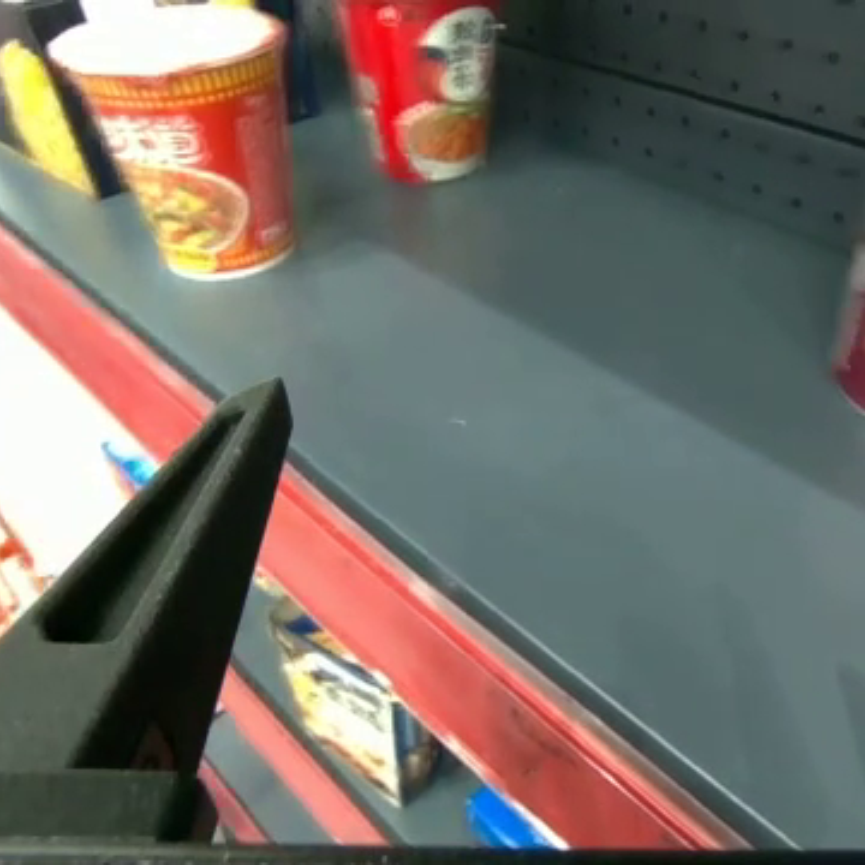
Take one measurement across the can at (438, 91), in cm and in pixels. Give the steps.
Real span ≈ 7.5 cm
Edge pixels: (354, 91), (488, 91)
Span in pixels = 488 − 354 = 134 px
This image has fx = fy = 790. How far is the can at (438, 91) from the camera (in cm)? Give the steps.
Depth = focal length × real span / span in pixels = 790 × 7.5 / 134 = 44.2 cm
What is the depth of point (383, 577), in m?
0.257
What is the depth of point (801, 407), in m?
0.321
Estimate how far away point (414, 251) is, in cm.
41.0
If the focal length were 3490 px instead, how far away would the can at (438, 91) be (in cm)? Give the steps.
Depth = focal length × real span / span in pixels = 3490 × 7.5 / 134 = 195.3 cm
